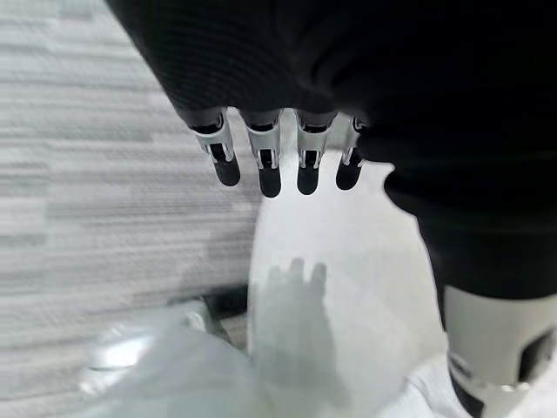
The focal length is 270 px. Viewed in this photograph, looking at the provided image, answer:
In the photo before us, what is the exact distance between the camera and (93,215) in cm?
55.9

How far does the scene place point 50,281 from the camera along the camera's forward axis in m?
0.520

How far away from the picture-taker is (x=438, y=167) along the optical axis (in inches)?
2.14

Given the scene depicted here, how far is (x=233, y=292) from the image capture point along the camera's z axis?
1.943ft

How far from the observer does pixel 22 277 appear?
1.670 feet

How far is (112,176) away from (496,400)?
67.8 centimetres

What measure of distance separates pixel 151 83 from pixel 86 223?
1.152 feet

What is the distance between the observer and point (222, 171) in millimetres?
166

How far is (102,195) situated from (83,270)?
155 millimetres

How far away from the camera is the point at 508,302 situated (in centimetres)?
6.2

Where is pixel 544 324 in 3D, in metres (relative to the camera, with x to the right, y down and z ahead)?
(0.058, 0.022, 0.061)

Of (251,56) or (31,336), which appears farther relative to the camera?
(31,336)

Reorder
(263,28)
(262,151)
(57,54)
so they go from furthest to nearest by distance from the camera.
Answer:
(57,54)
(262,151)
(263,28)

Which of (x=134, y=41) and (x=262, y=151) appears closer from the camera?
(x=134, y=41)

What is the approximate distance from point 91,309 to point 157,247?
16.3 centimetres

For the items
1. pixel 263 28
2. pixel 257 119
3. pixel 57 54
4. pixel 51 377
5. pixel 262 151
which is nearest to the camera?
pixel 263 28

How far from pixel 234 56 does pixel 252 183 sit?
60.9 cm

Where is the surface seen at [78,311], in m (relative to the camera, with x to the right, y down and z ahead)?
(-0.395, 0.166, 0.524)

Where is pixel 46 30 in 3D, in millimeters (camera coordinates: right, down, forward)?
(-529, -433, 596)

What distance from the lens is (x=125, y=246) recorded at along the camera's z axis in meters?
0.564

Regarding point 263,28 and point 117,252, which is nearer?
point 263,28

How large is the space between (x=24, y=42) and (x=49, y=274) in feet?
1.664

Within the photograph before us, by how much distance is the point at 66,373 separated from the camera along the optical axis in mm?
501
